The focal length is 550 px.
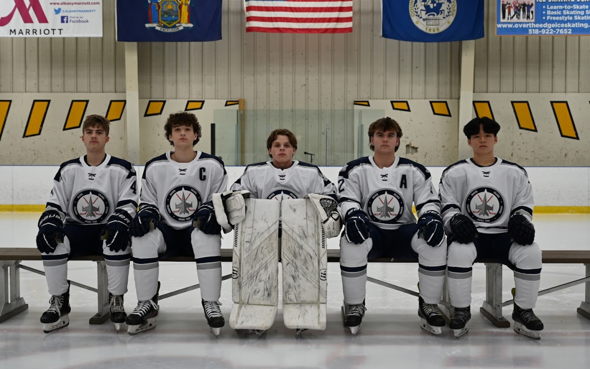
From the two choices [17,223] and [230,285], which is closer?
[230,285]

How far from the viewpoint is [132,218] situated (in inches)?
113

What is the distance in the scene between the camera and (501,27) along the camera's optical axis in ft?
28.9

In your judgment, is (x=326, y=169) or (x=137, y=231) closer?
(x=137, y=231)

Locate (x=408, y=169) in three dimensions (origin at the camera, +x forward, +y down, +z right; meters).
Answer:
(2.97, -0.08, 0.61)

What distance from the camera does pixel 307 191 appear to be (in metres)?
2.99

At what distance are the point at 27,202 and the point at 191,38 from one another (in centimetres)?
372

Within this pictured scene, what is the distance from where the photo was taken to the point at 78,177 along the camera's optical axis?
2.99m

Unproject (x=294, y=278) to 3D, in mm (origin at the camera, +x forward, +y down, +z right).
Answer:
(2686, 461, -5)

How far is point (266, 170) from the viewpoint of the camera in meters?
3.03

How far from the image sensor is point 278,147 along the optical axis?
2.99m

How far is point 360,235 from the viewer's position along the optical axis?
2.63 m

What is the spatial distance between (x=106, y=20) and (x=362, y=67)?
511 cm

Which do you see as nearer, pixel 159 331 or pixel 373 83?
pixel 159 331

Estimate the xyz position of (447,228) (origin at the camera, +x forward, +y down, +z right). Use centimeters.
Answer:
(278, 22, 77)

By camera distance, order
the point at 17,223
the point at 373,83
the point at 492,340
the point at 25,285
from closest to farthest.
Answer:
the point at 492,340
the point at 25,285
the point at 17,223
the point at 373,83

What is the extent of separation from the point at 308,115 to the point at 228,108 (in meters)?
1.82

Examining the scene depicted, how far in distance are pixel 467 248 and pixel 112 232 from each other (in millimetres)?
1726

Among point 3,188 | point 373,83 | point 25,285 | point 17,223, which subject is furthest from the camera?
point 373,83

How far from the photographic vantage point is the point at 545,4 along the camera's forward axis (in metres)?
8.75

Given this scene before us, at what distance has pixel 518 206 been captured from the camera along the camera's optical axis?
9.30 feet

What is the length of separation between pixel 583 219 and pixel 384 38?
4850 mm

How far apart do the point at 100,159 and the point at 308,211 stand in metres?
1.21
